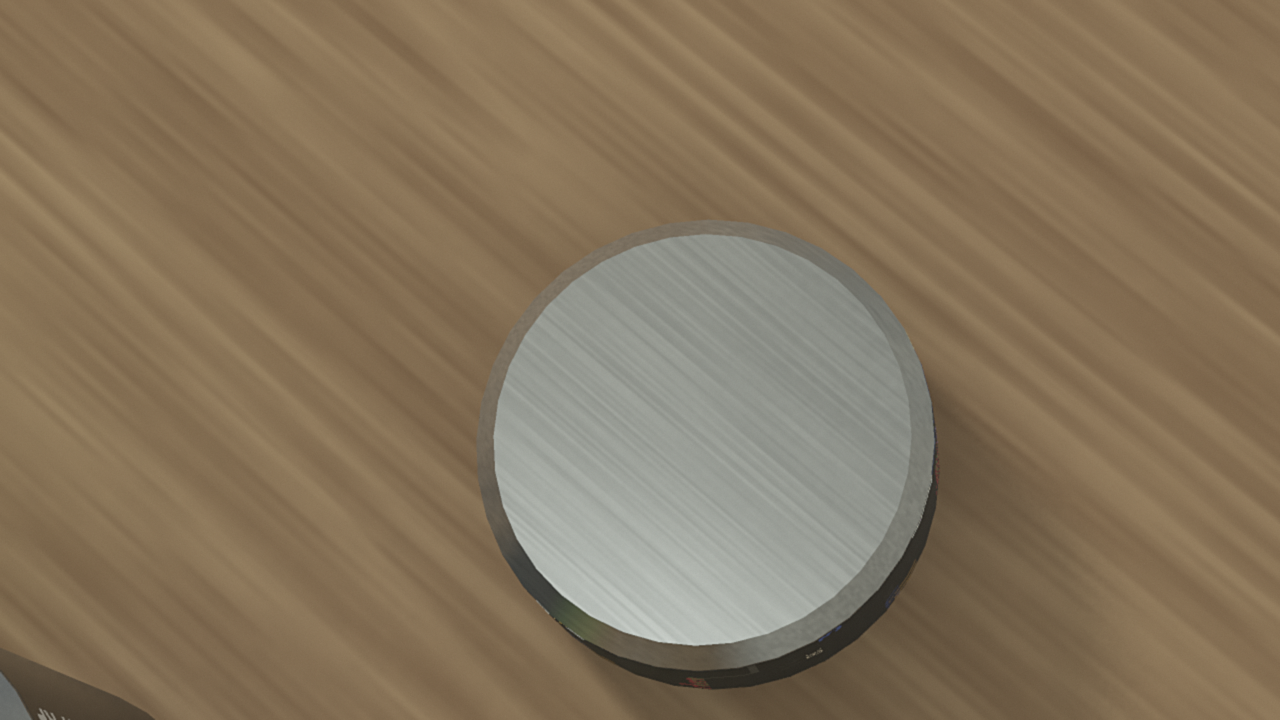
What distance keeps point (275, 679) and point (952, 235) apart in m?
0.158

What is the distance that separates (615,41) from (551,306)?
7.4cm

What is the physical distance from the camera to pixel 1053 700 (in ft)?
1.809

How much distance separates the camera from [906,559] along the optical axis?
1.764ft

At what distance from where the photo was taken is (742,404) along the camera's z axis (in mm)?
537

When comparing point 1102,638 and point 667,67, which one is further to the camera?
point 667,67

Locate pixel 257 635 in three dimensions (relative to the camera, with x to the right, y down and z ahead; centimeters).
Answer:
(-7.5, 5.4, 57.4)

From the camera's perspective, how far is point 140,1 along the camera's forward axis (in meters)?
0.610

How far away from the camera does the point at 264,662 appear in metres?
0.573

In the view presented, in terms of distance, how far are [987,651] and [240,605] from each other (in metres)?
0.146

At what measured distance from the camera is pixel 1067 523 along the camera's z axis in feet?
1.833

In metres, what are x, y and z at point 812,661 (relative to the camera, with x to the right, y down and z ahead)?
(0.032, 0.056, 0.548)

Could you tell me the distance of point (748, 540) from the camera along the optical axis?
53.0cm

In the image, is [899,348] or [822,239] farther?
[822,239]

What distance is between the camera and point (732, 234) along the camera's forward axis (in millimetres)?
545

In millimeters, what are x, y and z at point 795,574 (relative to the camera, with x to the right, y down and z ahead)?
(28, 39, 528)

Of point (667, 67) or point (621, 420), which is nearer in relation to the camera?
point (621, 420)

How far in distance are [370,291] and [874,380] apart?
11.2 cm

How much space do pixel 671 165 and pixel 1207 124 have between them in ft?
0.347

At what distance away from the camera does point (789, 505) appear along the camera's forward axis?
0.531 meters

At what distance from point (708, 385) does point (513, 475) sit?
4.0cm
